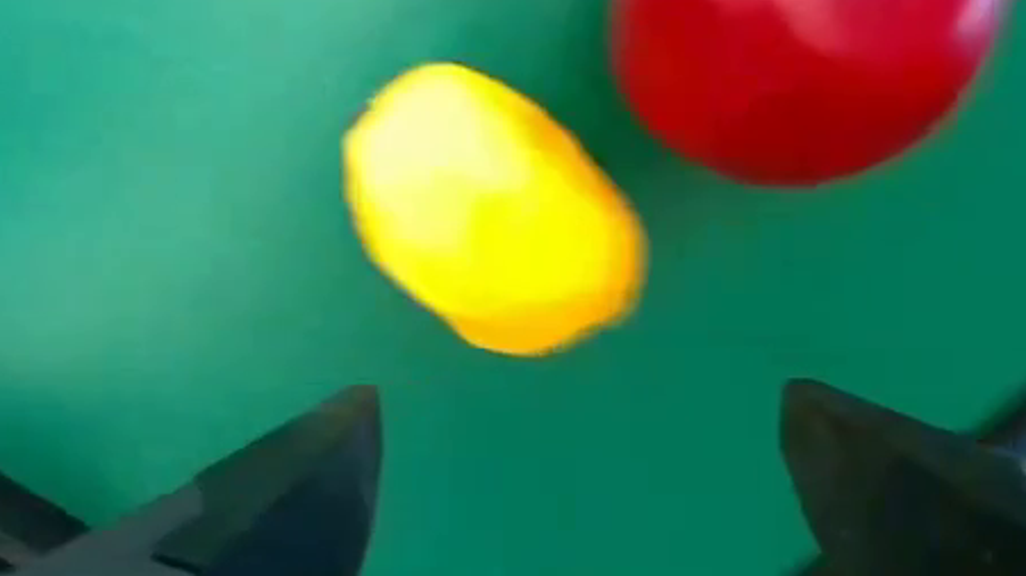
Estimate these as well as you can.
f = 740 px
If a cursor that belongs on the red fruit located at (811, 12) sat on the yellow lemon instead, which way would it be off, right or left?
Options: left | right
left
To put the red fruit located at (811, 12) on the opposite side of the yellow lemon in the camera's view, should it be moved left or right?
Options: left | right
left
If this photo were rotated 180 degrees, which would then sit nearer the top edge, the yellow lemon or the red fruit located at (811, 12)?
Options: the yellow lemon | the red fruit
the yellow lemon
